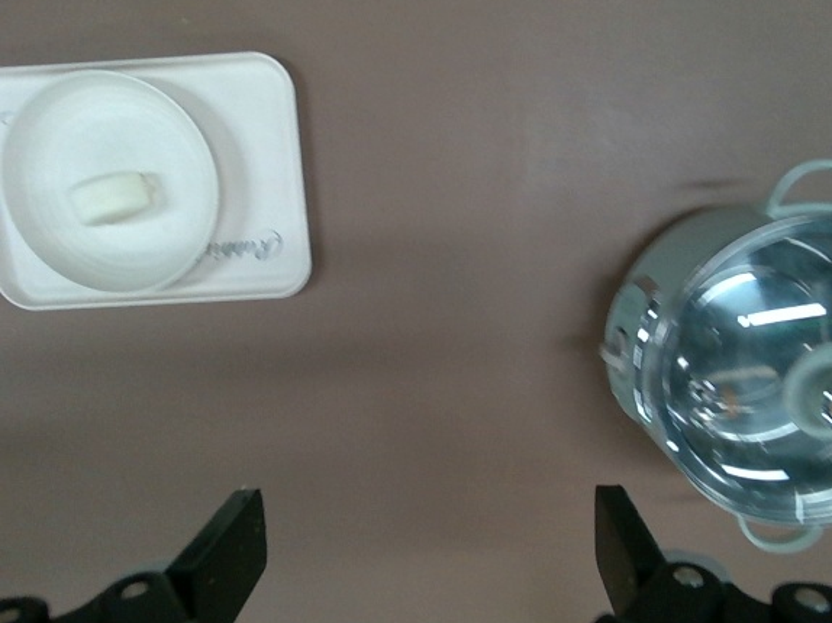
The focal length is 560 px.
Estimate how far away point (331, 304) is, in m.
0.544
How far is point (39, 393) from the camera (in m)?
0.564
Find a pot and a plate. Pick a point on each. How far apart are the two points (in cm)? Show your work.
Pot: at (764, 348), depth: about 49.2 cm
Plate: at (94, 125), depth: about 51.3 cm
Gap across the image: about 64.0 cm
Depth gap = 51.3 - 49.2 = 2.1 cm
Total distance = sqrt(gap across the image^2 + depth gap^2) = sqrt(64.0^2 + 2.1^2) = 64.0 cm
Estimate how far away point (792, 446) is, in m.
0.480
